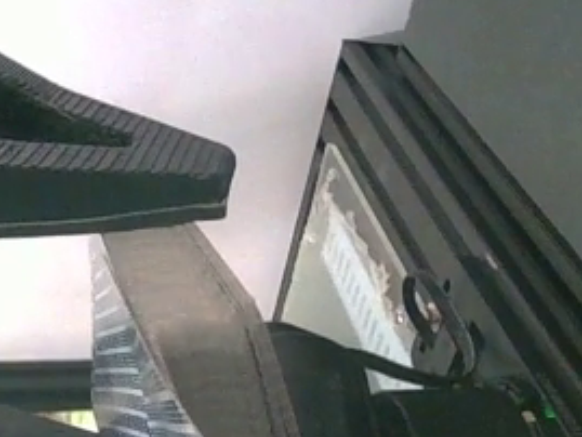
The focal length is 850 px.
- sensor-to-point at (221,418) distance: 10.6 cm
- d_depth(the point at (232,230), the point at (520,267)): 28.3 cm
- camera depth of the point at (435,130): 45.2 cm
